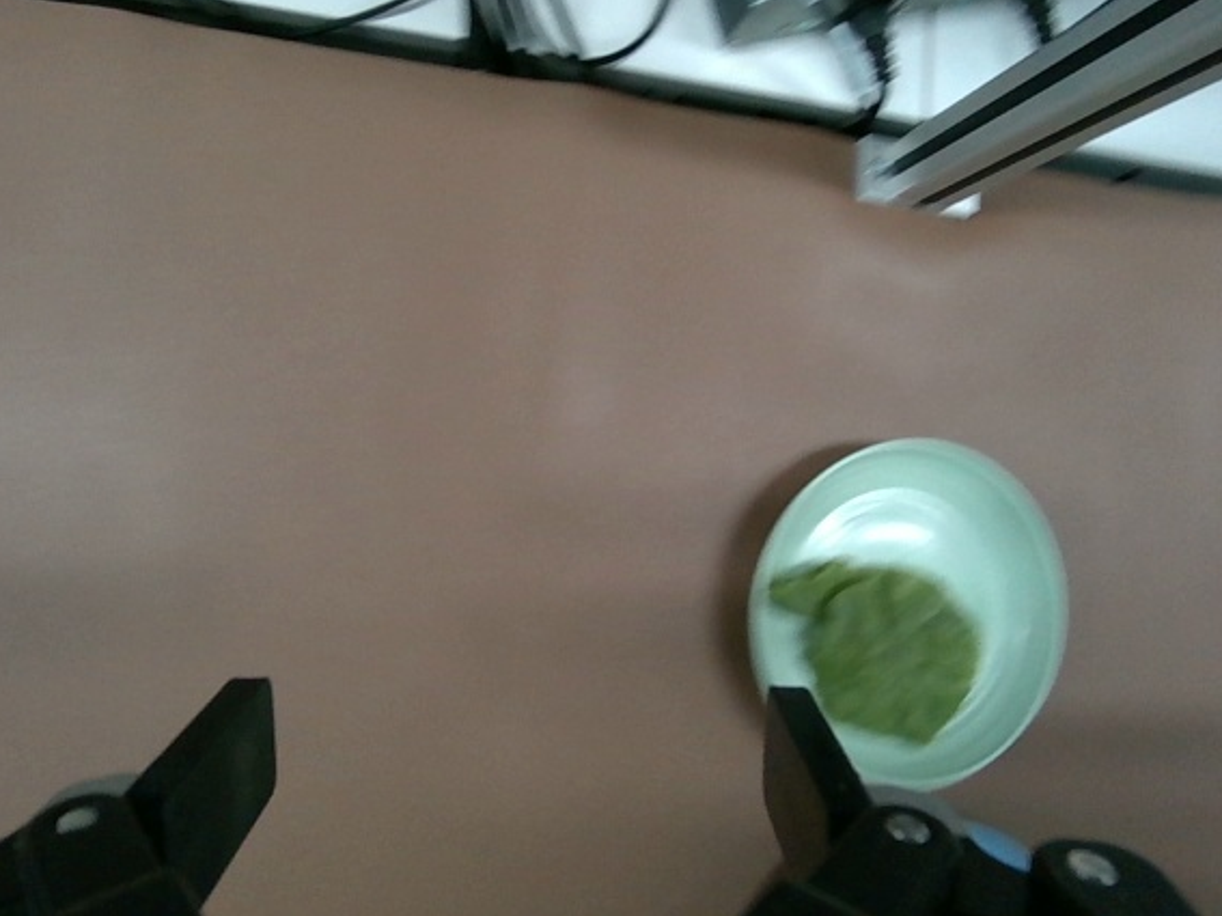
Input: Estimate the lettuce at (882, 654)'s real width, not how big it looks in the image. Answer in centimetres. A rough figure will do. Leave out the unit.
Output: 10
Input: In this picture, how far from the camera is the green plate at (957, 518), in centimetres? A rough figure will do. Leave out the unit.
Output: 50
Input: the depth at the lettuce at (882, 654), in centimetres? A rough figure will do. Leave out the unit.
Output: 47
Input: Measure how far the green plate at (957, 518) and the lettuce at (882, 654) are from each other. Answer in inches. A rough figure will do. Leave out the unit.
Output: 4
